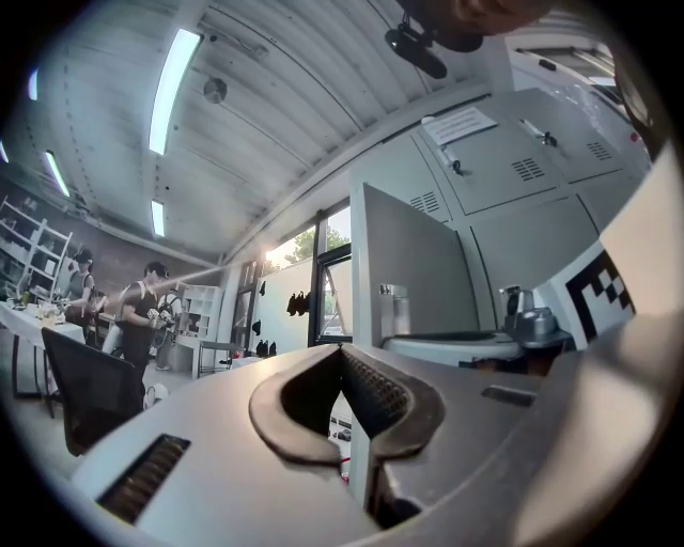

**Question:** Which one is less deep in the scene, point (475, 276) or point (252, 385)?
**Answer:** Closer: point (252, 385)

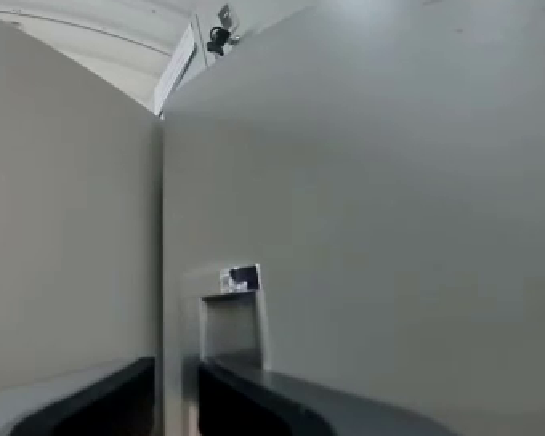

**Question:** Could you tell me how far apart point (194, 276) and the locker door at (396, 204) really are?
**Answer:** The distance is about 10 centimetres.

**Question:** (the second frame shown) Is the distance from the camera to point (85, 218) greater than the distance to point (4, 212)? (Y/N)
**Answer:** Y

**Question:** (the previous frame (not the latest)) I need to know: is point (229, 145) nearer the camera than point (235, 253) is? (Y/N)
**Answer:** Y

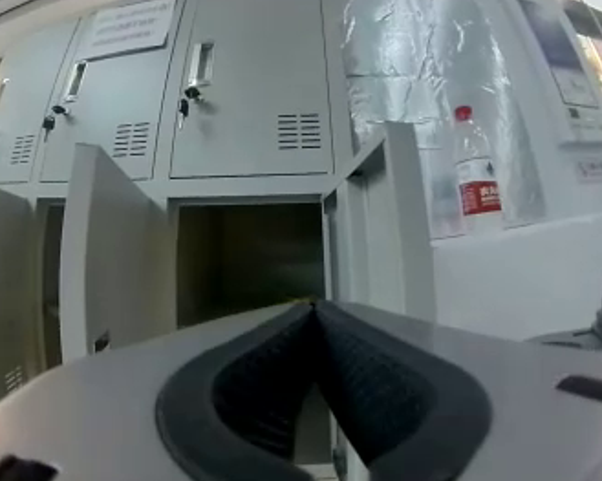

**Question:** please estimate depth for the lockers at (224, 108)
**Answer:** Roughly 41 centimetres from the viewpoint.

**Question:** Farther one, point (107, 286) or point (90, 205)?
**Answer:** Point (107, 286) is further away.

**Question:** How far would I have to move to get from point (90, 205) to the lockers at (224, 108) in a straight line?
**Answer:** Roughly 30 centimetres in a straight line.

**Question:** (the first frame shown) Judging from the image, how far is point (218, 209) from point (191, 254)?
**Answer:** roughly 205 centimetres

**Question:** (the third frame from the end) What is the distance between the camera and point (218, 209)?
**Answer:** 220 centimetres, roughly.

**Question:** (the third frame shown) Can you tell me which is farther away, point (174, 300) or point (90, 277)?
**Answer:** Point (174, 300) lies farther out.

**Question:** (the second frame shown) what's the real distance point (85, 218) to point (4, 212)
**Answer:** Close to 4 centimetres.

